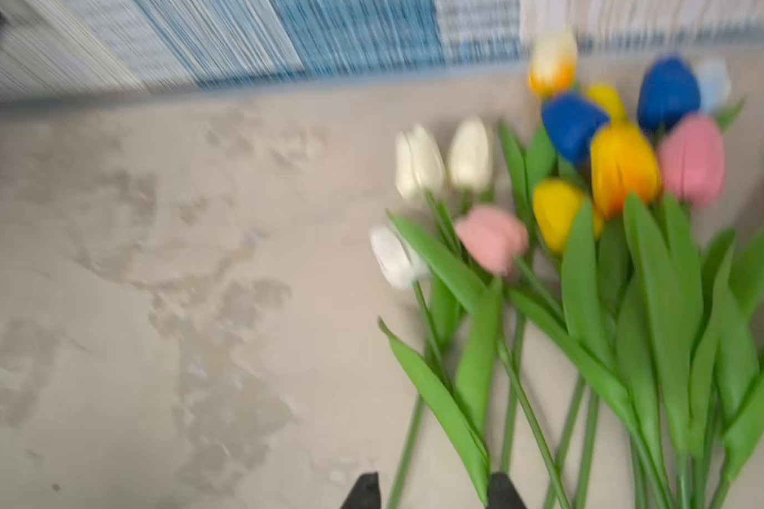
Prompt: Find the true width of the pink tulip at column 492, row 233. No need to be exact.
Response: 4 cm

Prompt: Find the true width of the tall white tulip at column 418, row 159. No need to be exact.
Response: 3 cm

Prompt: Tell me the distance between the camera and the tall white tulip at column 418, row 159. No need to be exact.
Response: 24 cm

